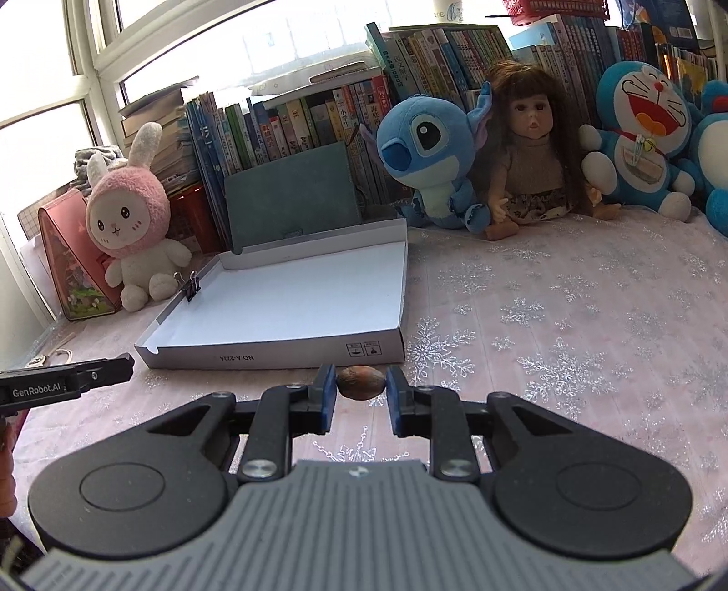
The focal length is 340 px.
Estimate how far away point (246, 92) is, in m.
0.601
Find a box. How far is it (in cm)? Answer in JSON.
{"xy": [314, 300], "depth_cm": 37.7}
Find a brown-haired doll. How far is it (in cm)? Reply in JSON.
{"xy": [529, 154], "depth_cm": 38.9}
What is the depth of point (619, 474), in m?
0.043
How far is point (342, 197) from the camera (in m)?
0.496
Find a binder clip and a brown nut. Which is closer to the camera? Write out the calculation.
Binder clip: at (190, 286), depth ≈ 42.7 cm
Brown nut: at (360, 382), depth ≈ 13.4 cm
Compare the depths: 13.4 < 42.7
Answer: brown nut
